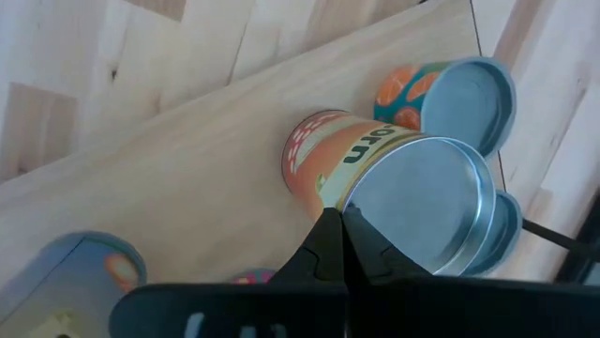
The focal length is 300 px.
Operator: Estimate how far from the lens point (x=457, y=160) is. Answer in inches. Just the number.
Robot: 5
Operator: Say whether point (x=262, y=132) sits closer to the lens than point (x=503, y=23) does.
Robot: yes
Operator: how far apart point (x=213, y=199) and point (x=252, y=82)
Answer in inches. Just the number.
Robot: 3
